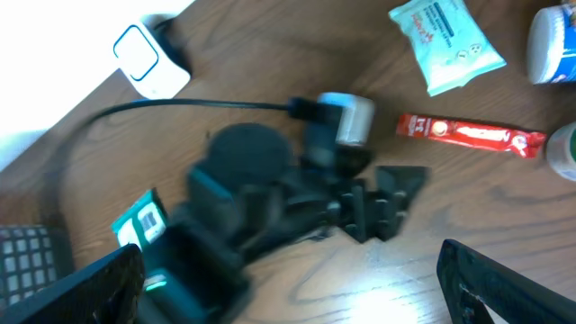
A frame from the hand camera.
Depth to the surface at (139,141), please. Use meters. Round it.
around 0.61 m
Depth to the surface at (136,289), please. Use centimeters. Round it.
around 9 cm
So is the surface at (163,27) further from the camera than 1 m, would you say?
no
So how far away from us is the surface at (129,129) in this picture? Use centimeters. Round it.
around 63 cm
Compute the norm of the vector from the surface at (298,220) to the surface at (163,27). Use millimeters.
around 555 mm
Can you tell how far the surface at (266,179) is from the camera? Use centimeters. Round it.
around 19 cm
